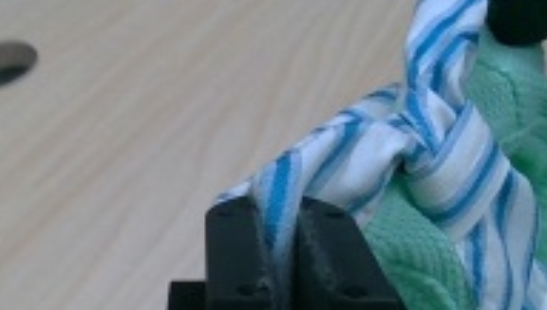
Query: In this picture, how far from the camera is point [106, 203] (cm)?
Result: 26.7cm
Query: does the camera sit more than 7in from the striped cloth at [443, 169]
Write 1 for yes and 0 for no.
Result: 0
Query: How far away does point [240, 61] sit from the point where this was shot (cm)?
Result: 34.5cm
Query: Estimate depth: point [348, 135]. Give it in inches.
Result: 4.5in
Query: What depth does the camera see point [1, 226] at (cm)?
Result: 25.8cm
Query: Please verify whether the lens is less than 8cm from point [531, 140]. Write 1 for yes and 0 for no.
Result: 0
